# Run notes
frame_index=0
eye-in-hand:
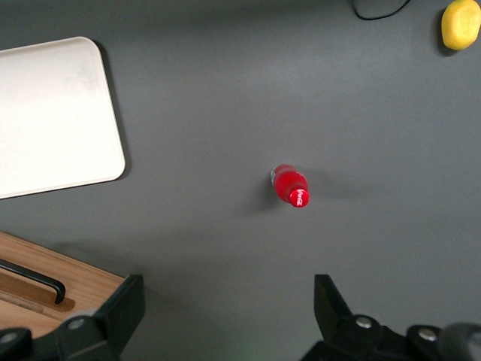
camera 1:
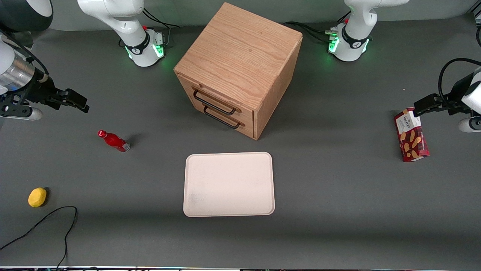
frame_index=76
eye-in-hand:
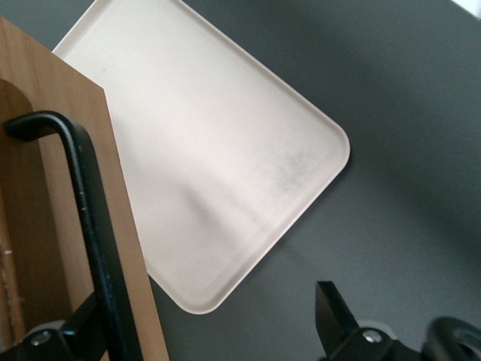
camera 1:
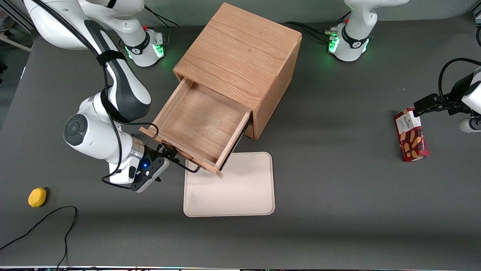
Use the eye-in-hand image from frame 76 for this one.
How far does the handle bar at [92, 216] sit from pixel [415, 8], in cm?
41.5
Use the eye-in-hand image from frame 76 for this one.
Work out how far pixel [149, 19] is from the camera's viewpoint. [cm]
42.5
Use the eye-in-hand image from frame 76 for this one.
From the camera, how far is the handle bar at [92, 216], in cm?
12.4
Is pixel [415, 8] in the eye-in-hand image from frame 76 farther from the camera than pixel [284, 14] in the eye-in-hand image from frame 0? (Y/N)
N.
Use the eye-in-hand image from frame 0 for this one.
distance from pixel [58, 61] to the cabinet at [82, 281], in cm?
42.3
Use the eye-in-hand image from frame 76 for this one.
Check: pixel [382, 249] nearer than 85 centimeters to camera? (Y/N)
Y.
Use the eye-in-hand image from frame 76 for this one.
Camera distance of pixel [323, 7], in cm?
39.2
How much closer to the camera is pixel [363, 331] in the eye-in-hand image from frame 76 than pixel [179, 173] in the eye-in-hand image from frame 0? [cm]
47.7
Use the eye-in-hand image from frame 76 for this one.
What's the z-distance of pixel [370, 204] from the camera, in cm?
36.8
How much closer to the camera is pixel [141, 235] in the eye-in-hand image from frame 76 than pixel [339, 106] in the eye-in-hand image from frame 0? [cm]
14.9
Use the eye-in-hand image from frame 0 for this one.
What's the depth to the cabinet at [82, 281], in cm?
55.5
